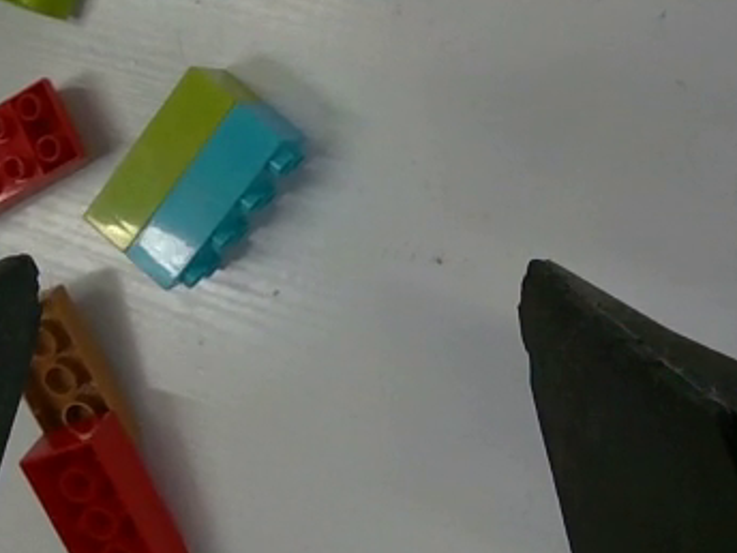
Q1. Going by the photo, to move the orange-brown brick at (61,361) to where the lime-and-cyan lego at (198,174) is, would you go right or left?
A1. right

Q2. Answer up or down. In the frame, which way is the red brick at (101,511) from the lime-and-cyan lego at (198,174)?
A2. down

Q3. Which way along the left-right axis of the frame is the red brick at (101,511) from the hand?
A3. left

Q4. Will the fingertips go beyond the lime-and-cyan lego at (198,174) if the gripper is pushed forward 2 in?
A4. no

